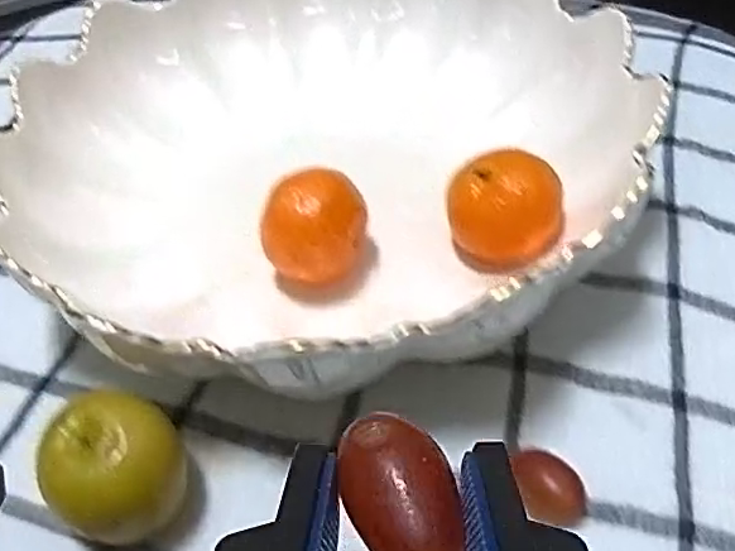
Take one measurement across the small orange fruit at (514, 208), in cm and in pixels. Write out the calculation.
Real span ≈ 4.4 cm
Edges: (447, 208), (562, 208)
Span in pixels = 562 - 447 = 115 px
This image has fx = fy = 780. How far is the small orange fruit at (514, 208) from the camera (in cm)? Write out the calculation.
Distance from the camera = focal length * real span / span in pixels = 780 * 4.4 / 115 = 29.8 cm
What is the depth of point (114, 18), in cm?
36.8
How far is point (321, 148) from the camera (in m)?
0.373
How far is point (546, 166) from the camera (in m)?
0.293
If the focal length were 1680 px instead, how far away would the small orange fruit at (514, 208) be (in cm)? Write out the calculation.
Distance from the camera = focal length * real span / span in pixels = 1680 * 4.4 / 115 = 64.3 cm
